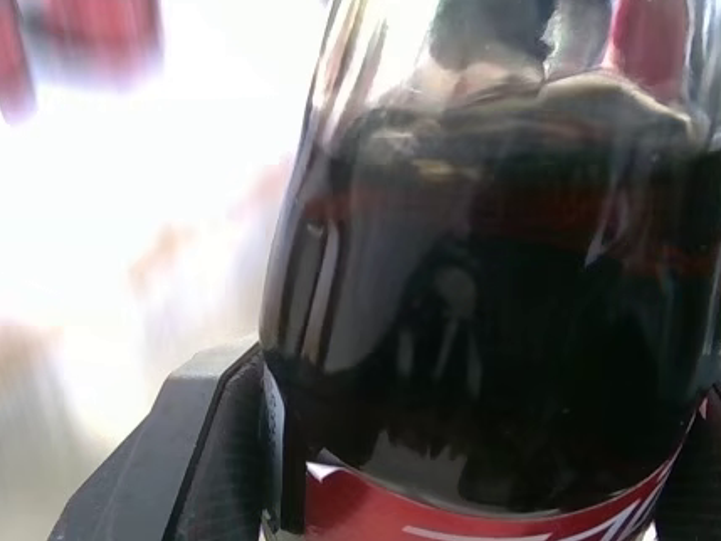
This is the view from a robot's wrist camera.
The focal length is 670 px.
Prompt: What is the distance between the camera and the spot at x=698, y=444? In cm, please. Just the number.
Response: 7.3

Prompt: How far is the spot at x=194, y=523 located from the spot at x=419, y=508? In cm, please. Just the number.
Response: 2.2

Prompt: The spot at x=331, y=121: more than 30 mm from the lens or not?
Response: Yes.

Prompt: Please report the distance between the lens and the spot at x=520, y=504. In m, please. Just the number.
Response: 0.062

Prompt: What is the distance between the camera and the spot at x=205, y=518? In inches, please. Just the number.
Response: 2.6

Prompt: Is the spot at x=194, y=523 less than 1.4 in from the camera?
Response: No.

